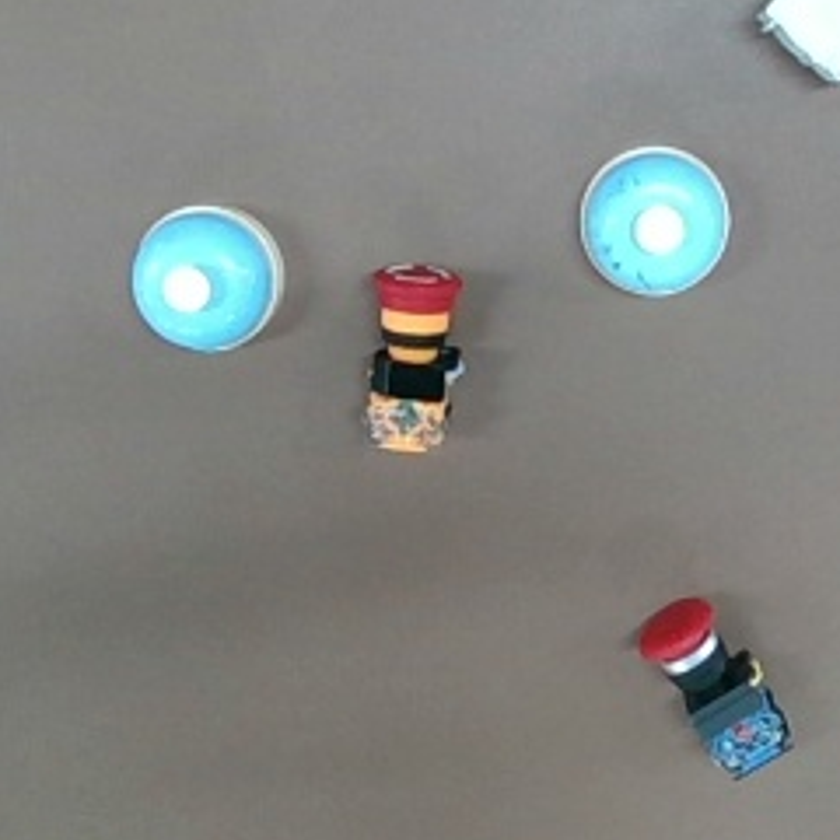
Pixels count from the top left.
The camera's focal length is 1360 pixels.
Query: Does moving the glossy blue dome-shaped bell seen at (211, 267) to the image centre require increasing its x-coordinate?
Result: Yes
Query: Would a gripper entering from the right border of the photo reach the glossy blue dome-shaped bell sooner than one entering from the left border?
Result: No
